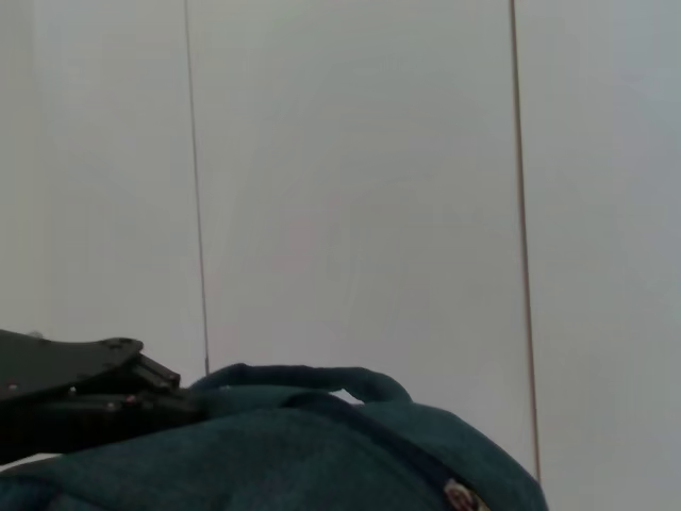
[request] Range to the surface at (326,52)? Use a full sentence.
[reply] In this image, the depth of the surface at (326,52) is roughly 54.2cm.
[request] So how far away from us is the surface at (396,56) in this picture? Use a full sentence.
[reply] The z-distance from the camera to the surface at (396,56) is 49.2cm.
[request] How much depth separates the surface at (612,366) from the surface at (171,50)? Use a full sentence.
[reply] The depth offset of the surface at (171,50) relative to the surface at (612,366) is 30.4cm.
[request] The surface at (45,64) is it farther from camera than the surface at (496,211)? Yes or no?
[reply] yes
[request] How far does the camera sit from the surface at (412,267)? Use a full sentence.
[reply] In camera coordinates, the surface at (412,267) has a depth of 48.9cm.
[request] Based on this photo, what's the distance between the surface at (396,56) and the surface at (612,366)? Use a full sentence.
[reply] The distance of the surface at (396,56) from the surface at (612,366) is about 27.0cm.
